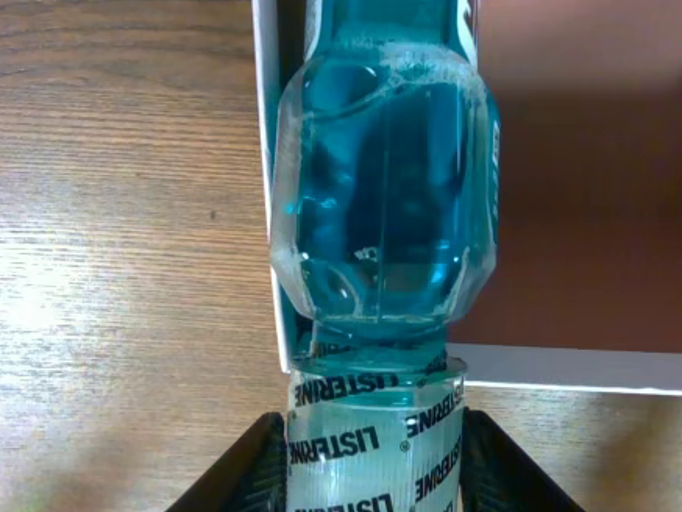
d(the spot at pixel (578, 113), the spot at pixel (656, 3)) (m): 0.039
the spot at pixel (120, 330) distance from viewpoint (m): 0.231
sensor-to-spot at pixel (522, 127) distance (m): 0.173
the spot at pixel (250, 506) camera distance (m): 0.070
dist the spot at pixel (626, 300) to the spot at pixel (250, 506) (m): 0.117
distance from camera to the spot at pixel (578, 113) (m): 0.169
the spot at pixel (626, 300) z-depth (m): 0.137
straight-line distance the spot at pixel (120, 330) to the spot at pixel (77, 328) (m): 0.020
